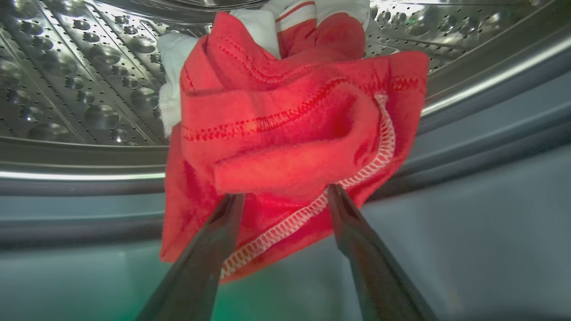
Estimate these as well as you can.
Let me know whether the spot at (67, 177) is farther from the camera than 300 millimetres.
no
